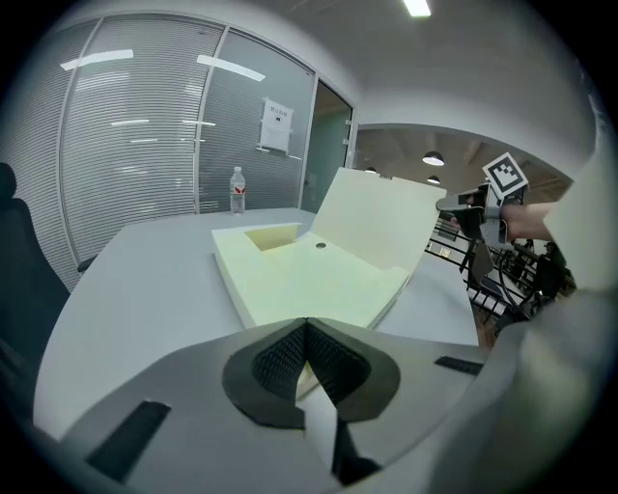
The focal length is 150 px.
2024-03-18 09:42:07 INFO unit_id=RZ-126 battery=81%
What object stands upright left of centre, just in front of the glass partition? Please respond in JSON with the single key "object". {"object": "clear plastic bottle"}
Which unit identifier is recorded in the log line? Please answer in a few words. RZ-126
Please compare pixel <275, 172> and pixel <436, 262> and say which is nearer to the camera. pixel <436, 262>
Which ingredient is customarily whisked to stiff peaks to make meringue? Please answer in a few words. Egg whites
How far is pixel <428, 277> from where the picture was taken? 327 millimetres
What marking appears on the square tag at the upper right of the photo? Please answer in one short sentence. The tag bears a blocky black-and-white pattern.
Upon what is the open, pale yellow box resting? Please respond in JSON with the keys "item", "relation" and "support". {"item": "open pale yellow box", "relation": "on", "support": "white table"}
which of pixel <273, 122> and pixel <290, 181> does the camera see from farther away pixel <290, 181>
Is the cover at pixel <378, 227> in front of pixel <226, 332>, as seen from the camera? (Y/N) N
